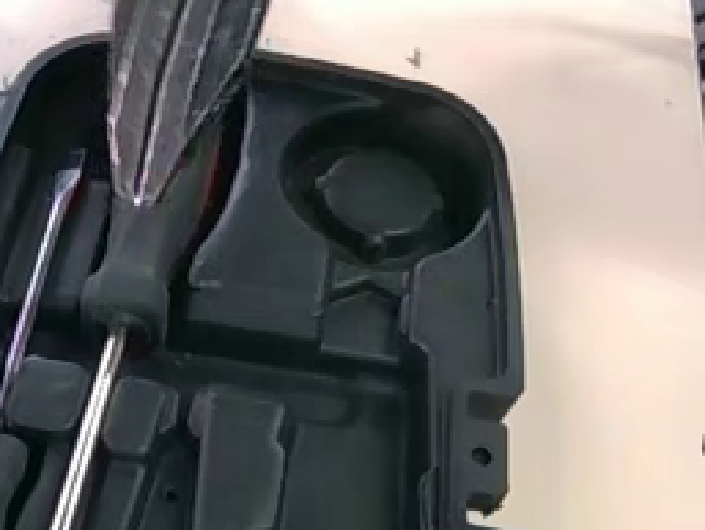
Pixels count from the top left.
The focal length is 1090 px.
Please report the distance between the lens and the screwdriver at (x=69, y=470).
A. 22.8cm B. 45.5cm C. 16.1cm D. 32.2cm
A
Work out how far the point at (x=456, y=523) is from the camera's viewpoint.
A. 44.8cm B. 23.0cm
B
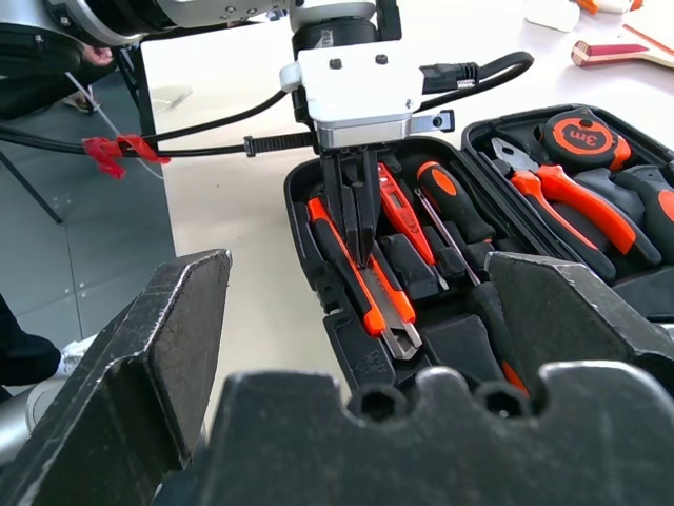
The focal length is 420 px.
Please report the distance between the lens and the knife at (x=379, y=305).
A. 23.8cm B. 34.5cm
A
Work out how far the tape measure at (x=578, y=138) is from the camera's viewpoint.
A. 31.7cm B. 68.1cm C. 313.8cm D. 146.1cm
A
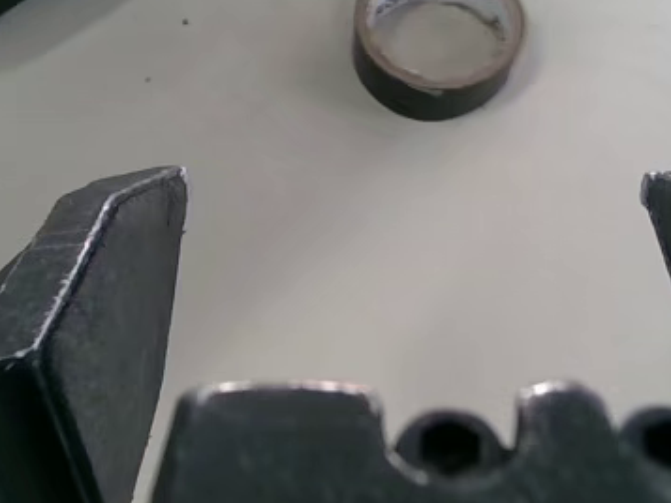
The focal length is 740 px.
Please report the distance between the lens and the tape roll at (x=435, y=34).
A. 10.3cm B. 31.1cm C. 14.9cm D. 21.5cm
D
Work out how far the point at (x=109, y=278) is from the camera's viewpoint.
A. 4.6cm B. 7.3cm
B
